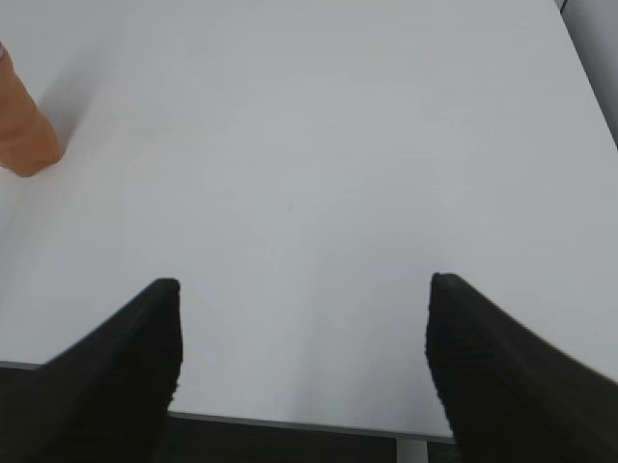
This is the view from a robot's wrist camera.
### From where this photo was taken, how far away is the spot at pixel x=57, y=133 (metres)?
Depth: 0.48 m.

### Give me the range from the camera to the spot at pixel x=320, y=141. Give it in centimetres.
Its depth is about 48 cm.

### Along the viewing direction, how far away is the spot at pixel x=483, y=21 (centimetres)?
That's 60 cm.

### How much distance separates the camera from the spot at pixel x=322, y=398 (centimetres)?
I'd say 33 cm.

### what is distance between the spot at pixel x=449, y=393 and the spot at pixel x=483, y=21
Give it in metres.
Best guess: 0.60 m.

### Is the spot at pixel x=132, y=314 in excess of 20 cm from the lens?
no

